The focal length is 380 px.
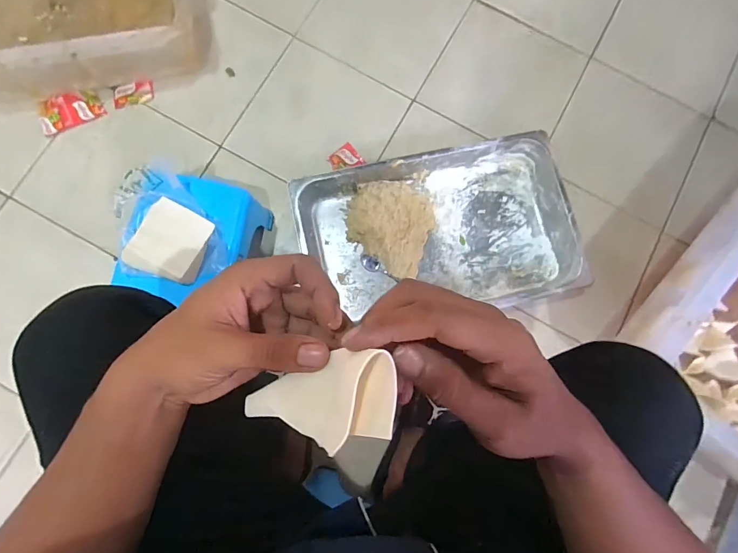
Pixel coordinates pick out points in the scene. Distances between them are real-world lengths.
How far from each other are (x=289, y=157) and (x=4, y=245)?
59.8cm

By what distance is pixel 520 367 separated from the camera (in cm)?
19.5

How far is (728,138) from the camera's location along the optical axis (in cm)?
86.0

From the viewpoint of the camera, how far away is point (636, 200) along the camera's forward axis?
2.746 feet

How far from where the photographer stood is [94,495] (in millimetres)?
263

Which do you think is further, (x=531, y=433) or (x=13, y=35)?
(x=13, y=35)

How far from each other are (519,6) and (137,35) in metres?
0.836

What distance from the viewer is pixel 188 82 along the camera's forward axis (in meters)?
0.823

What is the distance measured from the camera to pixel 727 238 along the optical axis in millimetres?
512

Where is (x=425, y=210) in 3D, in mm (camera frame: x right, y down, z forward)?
(114, -133, 776)

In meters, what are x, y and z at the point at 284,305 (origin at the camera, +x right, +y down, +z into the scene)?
(-0.057, 0.019, 0.257)

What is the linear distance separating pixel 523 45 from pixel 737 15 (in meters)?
0.604

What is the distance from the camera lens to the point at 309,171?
0.844 metres

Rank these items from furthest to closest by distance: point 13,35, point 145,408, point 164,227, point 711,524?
point 13,35 → point 711,524 → point 164,227 → point 145,408

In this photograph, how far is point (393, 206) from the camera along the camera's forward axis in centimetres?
76.9

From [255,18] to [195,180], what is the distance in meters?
0.490

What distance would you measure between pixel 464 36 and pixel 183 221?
0.751 meters

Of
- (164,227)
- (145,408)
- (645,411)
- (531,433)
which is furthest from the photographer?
(164,227)

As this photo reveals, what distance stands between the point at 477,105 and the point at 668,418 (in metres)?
0.714

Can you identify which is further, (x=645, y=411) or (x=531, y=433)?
(x=645, y=411)

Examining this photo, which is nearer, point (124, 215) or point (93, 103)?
point (124, 215)

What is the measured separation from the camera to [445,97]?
848mm

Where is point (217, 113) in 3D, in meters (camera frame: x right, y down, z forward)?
(-0.324, -0.350, 0.816)
